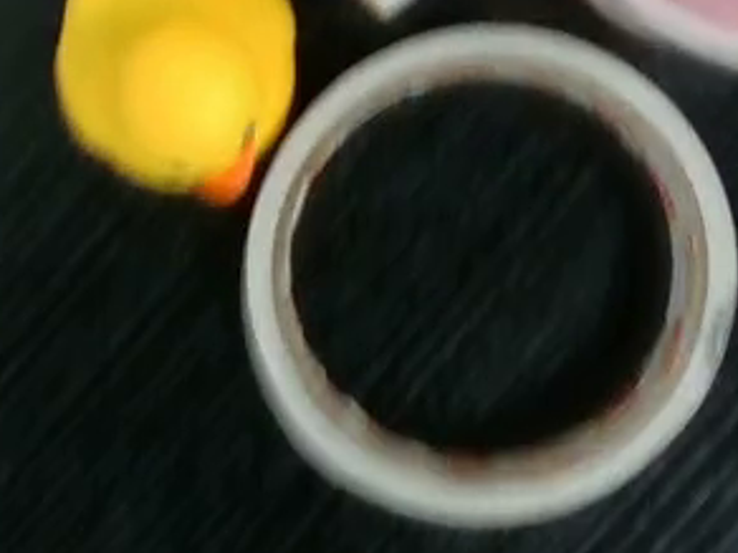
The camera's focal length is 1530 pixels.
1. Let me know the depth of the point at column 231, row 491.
32.0 cm
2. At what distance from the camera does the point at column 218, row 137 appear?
29.0 cm
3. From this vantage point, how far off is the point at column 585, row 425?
32.0 cm
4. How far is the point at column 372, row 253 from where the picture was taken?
32.2 cm
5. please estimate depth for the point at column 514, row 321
32.2 cm
